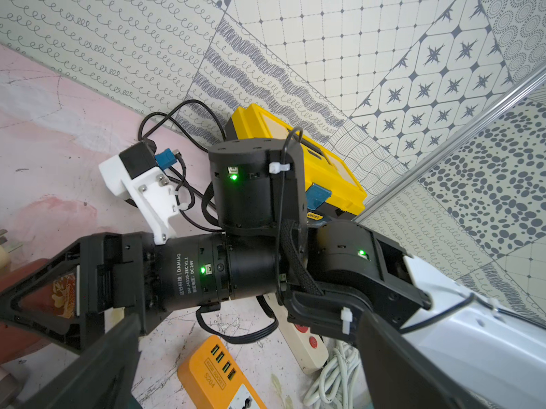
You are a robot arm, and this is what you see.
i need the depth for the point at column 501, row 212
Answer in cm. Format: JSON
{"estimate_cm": 71.0}
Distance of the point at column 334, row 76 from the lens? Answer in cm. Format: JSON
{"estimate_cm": 59.2}
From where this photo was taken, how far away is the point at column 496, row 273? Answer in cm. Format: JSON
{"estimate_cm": 68.3}
